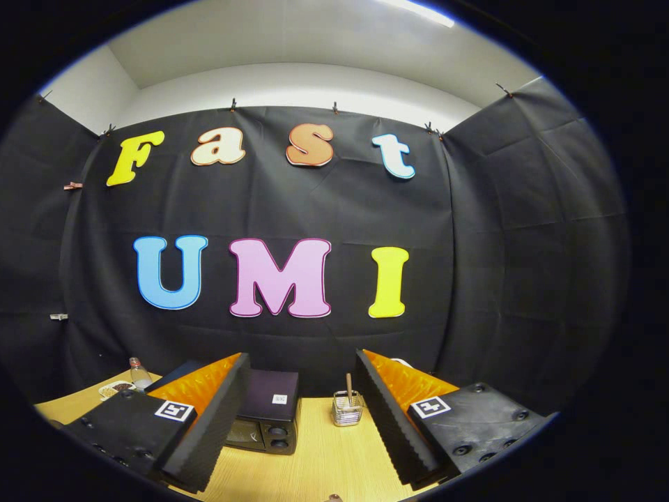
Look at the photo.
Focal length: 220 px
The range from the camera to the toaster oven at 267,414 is 0.37 metres.
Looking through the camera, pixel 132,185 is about 0.67 metres away.
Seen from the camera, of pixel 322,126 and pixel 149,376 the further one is pixel 322,126.
